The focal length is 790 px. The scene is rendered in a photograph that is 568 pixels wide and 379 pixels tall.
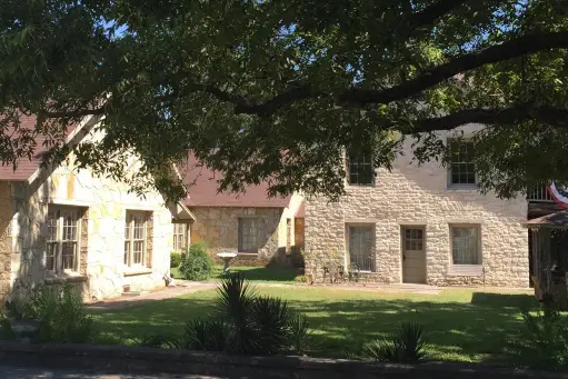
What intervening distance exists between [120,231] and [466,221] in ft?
39.9

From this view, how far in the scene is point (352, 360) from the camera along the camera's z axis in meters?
10.4

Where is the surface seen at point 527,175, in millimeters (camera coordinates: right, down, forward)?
(4173, -265, 14126)

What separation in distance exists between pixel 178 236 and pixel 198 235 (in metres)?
2.58

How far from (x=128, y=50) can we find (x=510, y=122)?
17.5ft

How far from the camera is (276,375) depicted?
10.5 m

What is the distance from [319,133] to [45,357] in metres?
5.02

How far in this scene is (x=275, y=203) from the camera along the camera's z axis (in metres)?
35.0

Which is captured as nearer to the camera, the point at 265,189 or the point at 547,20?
the point at 547,20

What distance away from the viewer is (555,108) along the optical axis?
10.1 meters

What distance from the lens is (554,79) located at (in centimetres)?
1128

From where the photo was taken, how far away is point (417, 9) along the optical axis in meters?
9.01

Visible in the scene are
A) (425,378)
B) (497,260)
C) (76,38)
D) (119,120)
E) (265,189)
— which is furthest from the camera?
(265,189)

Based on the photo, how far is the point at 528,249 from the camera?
92.8ft

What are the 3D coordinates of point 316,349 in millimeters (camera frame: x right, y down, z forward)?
(449, 2293, 11678)

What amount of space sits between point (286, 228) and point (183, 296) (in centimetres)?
1425

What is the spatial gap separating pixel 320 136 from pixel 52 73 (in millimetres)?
5306

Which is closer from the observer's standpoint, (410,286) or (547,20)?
(547,20)

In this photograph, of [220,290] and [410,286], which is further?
[410,286]

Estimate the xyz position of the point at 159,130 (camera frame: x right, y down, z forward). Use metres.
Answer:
(-1.54, -0.73, 9.70)

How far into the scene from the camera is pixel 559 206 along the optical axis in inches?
1120

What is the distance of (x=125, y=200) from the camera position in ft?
72.7

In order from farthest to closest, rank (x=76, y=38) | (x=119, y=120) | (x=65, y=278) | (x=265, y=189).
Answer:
(x=265, y=189) → (x=65, y=278) → (x=119, y=120) → (x=76, y=38)
